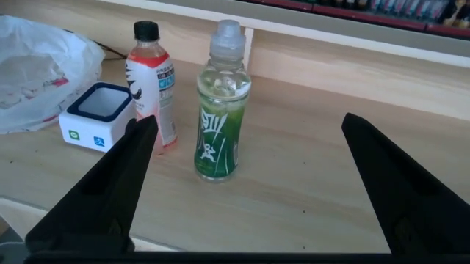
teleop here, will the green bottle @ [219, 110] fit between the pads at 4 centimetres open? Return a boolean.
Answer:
False
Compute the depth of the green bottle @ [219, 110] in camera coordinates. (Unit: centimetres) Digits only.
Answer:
29.0
